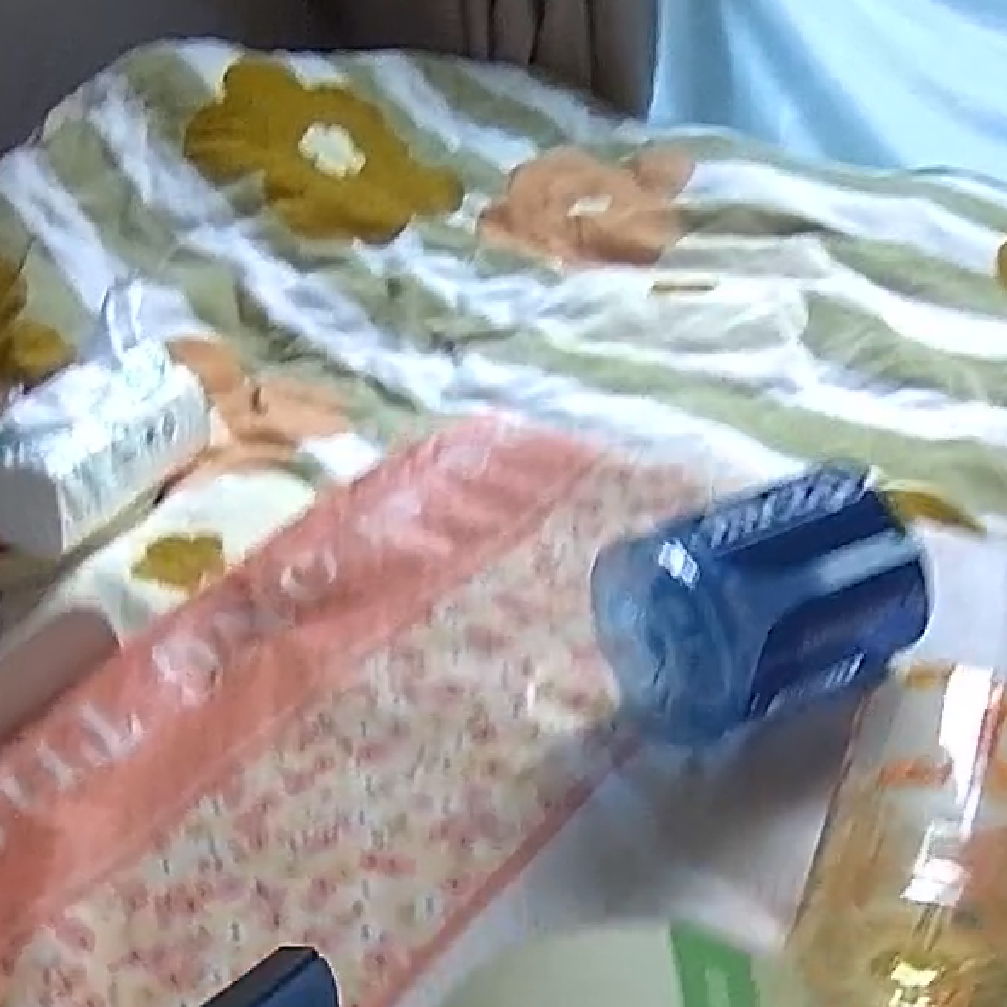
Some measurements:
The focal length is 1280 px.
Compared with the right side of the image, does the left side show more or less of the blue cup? less
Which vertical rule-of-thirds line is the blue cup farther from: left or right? left
